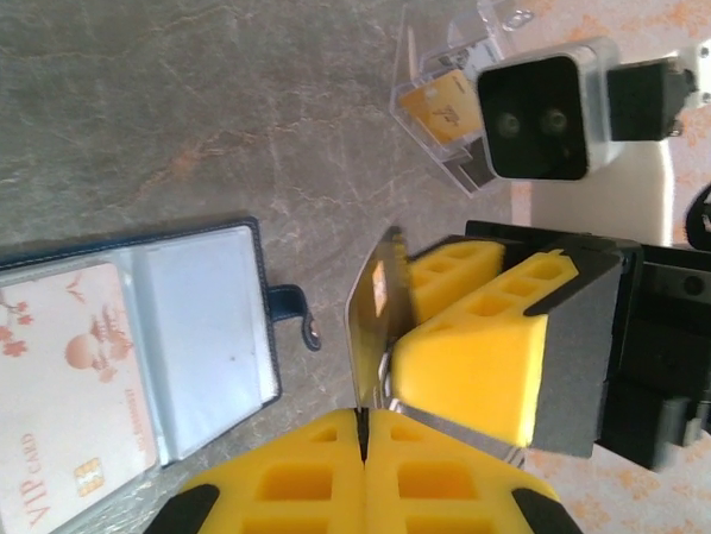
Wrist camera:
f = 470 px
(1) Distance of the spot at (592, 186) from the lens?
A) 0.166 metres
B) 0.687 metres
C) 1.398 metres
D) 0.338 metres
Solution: A) 0.166 metres
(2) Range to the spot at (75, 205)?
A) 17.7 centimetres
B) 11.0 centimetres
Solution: A) 17.7 centimetres
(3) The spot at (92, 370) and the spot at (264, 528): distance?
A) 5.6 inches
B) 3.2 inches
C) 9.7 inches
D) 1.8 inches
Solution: A) 5.6 inches
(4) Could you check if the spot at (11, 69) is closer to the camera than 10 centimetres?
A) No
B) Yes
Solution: A) No
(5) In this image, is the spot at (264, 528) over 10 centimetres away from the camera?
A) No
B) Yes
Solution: A) No
